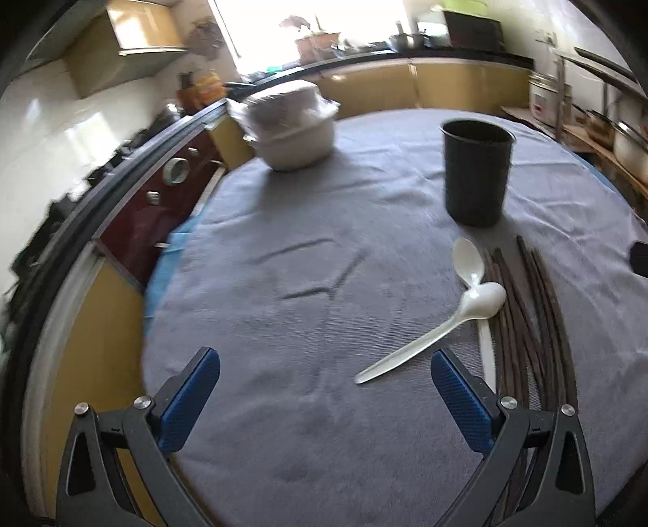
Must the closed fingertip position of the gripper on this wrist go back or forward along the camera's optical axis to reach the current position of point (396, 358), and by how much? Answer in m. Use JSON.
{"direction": "forward", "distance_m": 0.048}

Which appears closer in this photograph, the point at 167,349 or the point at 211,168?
the point at 167,349

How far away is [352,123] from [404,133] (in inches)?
6.91

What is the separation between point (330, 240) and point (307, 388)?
165 millimetres

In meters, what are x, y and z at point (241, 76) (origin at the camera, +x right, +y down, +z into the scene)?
(-0.527, -1.300, 1.139)

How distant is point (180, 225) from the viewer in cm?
46.6

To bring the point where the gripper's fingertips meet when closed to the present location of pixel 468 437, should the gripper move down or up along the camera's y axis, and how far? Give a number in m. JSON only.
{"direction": "down", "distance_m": 0.023}

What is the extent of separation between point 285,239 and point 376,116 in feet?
1.618

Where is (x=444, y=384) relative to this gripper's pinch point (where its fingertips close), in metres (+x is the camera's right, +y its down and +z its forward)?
(0.053, 0.011, -0.038)

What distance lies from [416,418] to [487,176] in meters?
0.220

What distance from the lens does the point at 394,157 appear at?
1.229 ft

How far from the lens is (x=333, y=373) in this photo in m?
0.186

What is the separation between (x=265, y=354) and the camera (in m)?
0.213

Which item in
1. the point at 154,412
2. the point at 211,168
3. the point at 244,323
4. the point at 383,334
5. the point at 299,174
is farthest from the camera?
the point at 211,168

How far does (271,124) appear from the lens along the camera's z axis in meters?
0.355

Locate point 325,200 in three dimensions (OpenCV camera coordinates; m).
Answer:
(0.003, -0.110, 0.339)

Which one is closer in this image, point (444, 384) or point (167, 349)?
point (444, 384)

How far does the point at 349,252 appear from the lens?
263 millimetres

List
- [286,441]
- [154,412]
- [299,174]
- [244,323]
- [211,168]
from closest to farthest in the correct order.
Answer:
[154,412] < [286,441] < [244,323] < [299,174] < [211,168]

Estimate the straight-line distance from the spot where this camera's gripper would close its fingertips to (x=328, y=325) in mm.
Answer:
85

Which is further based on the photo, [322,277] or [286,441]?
[322,277]

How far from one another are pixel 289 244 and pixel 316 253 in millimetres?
43

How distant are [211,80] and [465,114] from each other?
4.833 feet

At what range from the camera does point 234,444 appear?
0.538 ft

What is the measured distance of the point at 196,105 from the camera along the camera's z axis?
111.7 centimetres

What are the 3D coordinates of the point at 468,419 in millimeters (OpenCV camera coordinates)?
(52, 51, 68)

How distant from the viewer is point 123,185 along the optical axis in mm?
310
